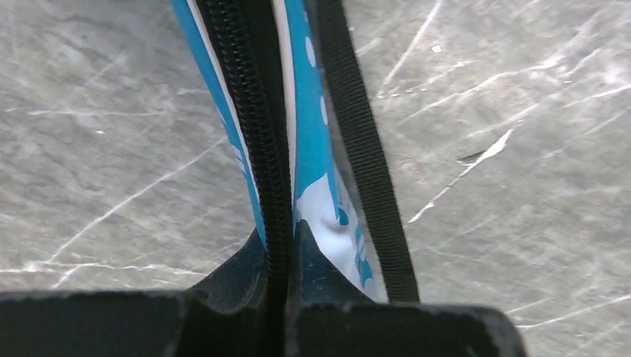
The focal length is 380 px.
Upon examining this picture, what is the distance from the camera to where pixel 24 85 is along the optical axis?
22.8 centimetres

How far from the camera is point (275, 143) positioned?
0.291 ft

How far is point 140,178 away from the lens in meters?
0.263

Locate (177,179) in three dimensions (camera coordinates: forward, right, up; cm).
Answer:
(26.2, -9.7, -0.1)

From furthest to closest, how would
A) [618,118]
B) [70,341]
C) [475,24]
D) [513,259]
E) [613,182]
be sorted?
[513,259]
[613,182]
[618,118]
[475,24]
[70,341]

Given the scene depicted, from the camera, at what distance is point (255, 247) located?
10.8 cm

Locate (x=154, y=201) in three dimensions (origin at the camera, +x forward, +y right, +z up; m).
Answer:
(0.274, -0.119, -0.017)

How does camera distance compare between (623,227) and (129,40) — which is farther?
(623,227)

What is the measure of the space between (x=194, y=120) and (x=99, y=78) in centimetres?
6.0

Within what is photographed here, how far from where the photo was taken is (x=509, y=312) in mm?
318

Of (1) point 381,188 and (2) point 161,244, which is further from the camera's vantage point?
(2) point 161,244

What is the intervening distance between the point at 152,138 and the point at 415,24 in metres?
0.174

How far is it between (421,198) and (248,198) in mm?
120

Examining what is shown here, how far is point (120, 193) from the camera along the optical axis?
272mm

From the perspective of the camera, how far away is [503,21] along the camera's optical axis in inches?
7.55

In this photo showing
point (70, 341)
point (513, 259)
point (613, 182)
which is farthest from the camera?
point (513, 259)

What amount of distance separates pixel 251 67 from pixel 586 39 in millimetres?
193

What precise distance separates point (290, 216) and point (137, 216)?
8.96 inches

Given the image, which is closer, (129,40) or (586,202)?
(129,40)

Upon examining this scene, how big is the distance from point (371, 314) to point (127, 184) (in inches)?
10.75

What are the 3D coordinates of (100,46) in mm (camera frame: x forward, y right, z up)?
(211, -123, 75)

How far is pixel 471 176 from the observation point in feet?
0.803

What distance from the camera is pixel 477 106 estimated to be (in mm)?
218
